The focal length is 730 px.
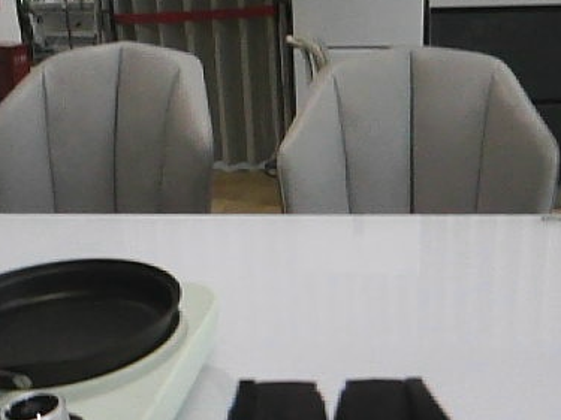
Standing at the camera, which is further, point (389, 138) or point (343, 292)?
point (389, 138)

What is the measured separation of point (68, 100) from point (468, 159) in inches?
32.86

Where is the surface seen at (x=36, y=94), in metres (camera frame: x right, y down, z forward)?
(-0.501, -0.236, 1.566)

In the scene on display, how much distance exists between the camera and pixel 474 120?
4.418 ft

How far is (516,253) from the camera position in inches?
30.84

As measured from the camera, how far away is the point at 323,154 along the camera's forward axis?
4.412 feet

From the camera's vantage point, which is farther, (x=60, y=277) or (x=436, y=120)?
(x=436, y=120)

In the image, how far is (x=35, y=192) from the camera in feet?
5.157

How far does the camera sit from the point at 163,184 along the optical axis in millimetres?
1506

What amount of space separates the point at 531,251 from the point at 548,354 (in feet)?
0.783

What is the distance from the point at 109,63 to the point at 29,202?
1.099 feet

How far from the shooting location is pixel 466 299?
673 mm

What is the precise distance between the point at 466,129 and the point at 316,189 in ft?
0.989

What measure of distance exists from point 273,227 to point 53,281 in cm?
36.2

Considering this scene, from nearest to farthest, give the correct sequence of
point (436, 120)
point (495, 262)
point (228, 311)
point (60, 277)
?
1. point (60, 277)
2. point (228, 311)
3. point (495, 262)
4. point (436, 120)

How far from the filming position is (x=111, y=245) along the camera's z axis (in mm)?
860

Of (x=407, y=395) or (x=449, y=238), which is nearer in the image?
(x=407, y=395)

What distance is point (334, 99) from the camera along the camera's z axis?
137.1cm

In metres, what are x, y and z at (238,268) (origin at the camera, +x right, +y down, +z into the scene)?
(-0.044, 0.062, 0.776)

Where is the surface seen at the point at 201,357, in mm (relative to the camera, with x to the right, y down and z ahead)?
(-53, 99, 490)

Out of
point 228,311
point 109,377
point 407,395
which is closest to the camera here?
point 407,395

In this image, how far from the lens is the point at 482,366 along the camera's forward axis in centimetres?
55.5

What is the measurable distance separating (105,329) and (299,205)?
812 millimetres
